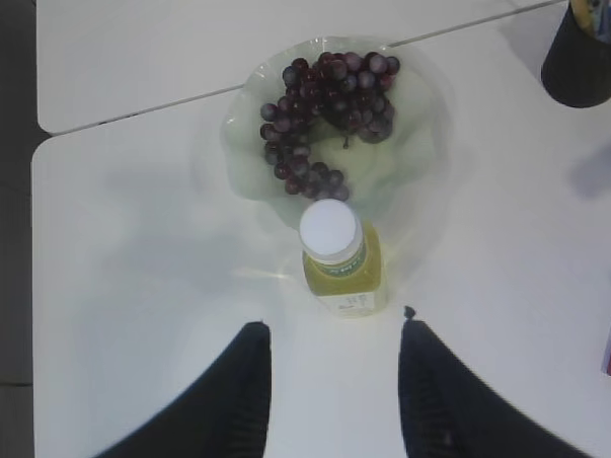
<question>Would `dist(the bottle seen at <342, 262>) < dist(the dark grape seen at <269, 110>)` evaluate to true, with dist measured from the camera?</question>
<answer>yes</answer>
<question>Advising a photographer using on-camera flash on two matching objects: which risks being overexposed, the dark grape seen at <269, 110> or the bottle seen at <342, 262>?</question>
<answer>the bottle</answer>
<question>Reading the photo as a north-up map, which of the bottle seen at <342, 262> or the dark grape seen at <269, 110> would you reach first when walking in from its northern edge?</question>
<answer>the dark grape</answer>
